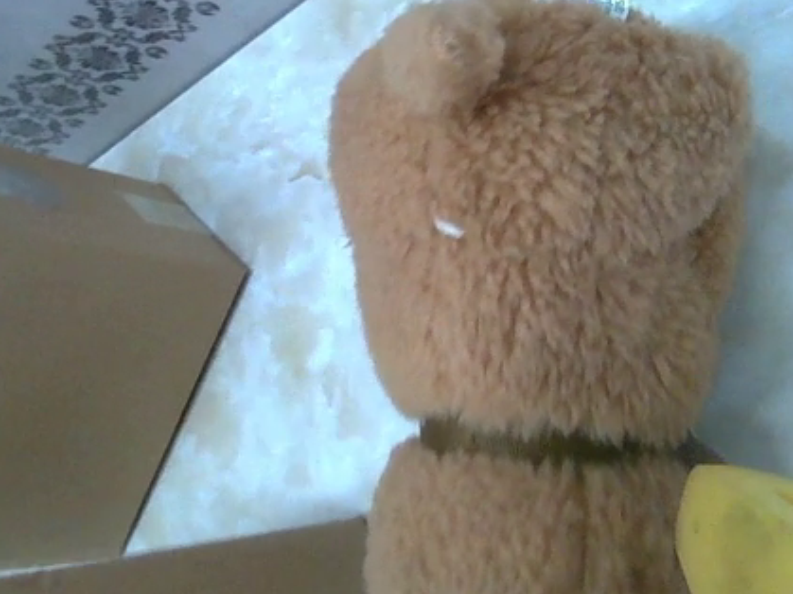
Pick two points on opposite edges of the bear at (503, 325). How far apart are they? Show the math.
Physical size ≈ 10.5 cm
Opposite edges: (366, 325), (716, 325)
Size in pixels = 716 - 366 = 350 px
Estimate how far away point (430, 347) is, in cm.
20.7
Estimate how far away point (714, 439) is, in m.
0.26
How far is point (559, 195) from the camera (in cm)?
18.4
